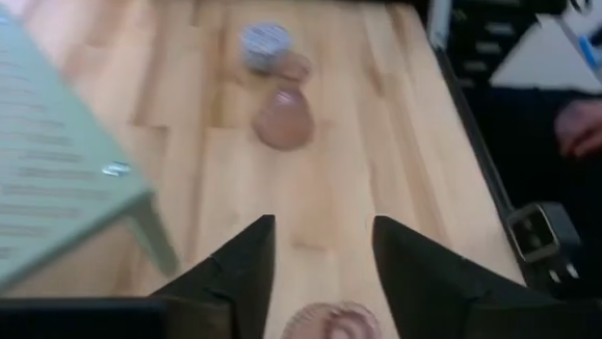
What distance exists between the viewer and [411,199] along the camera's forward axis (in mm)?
364

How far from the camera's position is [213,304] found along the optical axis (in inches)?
2.15

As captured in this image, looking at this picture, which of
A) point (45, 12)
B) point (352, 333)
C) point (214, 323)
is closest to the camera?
point (214, 323)

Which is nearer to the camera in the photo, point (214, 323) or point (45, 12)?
point (214, 323)

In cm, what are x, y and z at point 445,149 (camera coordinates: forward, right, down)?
(40.7, 17.4, -2.4)

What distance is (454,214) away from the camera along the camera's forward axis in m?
0.361

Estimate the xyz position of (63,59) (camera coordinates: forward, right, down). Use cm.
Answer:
(40.4, -29.1, -13.5)

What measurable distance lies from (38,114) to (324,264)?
0.806ft

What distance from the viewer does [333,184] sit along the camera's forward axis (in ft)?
1.183

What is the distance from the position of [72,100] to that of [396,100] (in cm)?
35.9

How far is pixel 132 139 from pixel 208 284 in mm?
342

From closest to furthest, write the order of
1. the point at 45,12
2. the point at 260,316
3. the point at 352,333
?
the point at 260,316 → the point at 352,333 → the point at 45,12

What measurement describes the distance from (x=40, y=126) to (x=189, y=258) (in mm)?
159

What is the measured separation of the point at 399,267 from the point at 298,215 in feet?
0.830

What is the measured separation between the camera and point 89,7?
1.510 feet

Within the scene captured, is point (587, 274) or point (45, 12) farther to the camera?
point (45, 12)

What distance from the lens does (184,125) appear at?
37.6 centimetres

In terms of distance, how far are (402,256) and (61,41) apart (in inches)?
19.97

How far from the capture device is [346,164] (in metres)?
0.376

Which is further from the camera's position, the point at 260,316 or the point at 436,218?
the point at 436,218

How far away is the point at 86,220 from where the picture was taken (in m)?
0.171

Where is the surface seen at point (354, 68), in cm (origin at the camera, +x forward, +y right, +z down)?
(46.3, 7.3, -13.9)

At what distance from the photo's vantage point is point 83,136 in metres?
0.193
